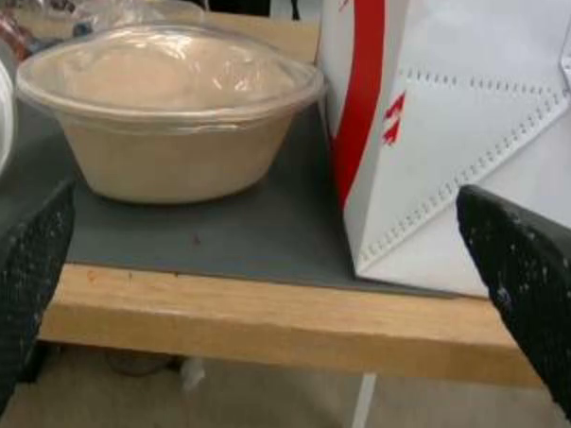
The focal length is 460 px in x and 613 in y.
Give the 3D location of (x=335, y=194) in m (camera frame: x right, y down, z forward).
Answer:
(0.039, -0.013, 0.377)

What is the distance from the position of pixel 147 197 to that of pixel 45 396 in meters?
1.07

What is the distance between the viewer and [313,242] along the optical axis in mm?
324

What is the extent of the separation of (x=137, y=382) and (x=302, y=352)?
111.0cm

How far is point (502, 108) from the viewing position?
0.26 m

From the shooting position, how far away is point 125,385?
123.3cm

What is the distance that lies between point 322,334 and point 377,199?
66 millimetres

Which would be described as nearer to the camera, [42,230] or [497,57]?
[42,230]

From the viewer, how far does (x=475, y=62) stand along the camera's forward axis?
0.822 feet

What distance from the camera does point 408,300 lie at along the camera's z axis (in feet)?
0.96

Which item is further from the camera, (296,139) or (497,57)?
(296,139)

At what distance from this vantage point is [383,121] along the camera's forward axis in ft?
0.85

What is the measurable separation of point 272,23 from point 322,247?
0.57 metres

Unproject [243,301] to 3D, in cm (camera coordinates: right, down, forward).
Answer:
(-2.5, 3.8, 26.9)

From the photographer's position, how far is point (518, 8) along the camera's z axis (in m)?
0.24

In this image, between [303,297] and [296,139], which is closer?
[303,297]

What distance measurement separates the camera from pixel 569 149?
277 mm
